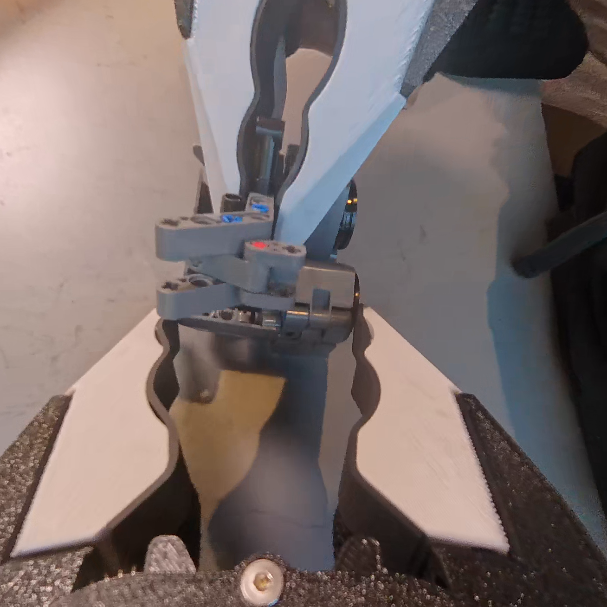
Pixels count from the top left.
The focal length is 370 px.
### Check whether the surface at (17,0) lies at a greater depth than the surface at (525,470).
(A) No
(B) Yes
(B) Yes

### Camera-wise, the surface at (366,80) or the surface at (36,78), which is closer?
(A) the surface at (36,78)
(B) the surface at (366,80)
(B) the surface at (366,80)

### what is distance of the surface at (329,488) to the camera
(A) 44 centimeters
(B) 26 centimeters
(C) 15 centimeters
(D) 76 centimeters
(C) 15 centimeters

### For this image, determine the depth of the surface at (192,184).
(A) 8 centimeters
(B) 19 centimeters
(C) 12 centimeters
(B) 19 centimeters

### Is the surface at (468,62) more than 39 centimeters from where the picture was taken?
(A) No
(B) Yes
(A) No

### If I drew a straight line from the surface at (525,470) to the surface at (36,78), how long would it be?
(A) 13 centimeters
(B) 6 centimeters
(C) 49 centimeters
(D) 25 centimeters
(D) 25 centimeters

